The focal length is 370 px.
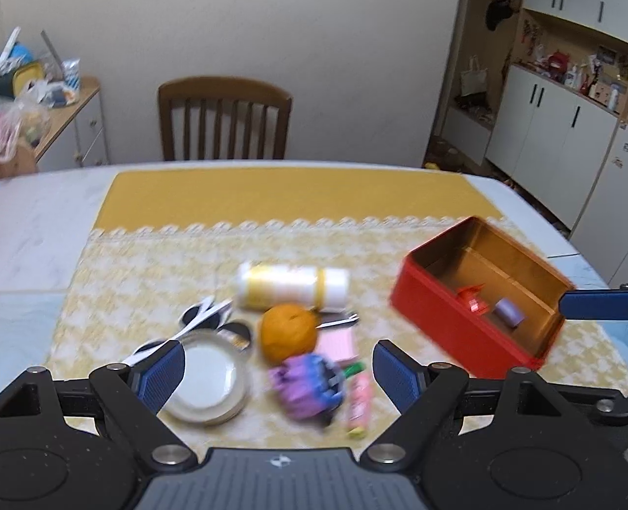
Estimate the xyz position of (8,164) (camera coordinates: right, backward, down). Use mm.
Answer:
(-559, -488, -172)

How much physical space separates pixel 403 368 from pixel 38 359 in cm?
33.3

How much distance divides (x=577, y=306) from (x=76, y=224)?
0.560 m

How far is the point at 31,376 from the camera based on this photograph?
0.240 ft

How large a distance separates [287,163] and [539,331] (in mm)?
482

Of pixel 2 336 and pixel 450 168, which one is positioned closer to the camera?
pixel 2 336

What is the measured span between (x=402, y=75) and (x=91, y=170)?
1.144 meters

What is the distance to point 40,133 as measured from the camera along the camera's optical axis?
1.899 feet

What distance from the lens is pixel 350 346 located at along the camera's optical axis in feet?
1.054

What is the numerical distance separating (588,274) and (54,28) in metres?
1.515

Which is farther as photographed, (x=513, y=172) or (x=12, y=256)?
(x=513, y=172)

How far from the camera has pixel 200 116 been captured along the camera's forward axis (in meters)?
1.118

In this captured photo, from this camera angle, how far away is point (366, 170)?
656 mm

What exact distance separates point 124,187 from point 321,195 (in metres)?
0.309

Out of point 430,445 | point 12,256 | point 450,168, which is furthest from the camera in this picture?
point 450,168

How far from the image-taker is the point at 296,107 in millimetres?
1224

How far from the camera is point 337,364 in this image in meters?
0.311

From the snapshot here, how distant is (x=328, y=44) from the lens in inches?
43.48

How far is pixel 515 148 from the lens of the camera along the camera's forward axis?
2268 millimetres

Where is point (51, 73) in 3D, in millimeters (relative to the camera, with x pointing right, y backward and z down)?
(-741, -757, -534)

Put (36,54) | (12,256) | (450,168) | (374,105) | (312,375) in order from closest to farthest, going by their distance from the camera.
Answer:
(312,375) < (12,256) < (36,54) < (374,105) < (450,168)

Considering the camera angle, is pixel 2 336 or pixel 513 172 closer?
pixel 2 336

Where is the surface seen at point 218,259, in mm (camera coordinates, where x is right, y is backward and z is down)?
(-111, -415, 6)
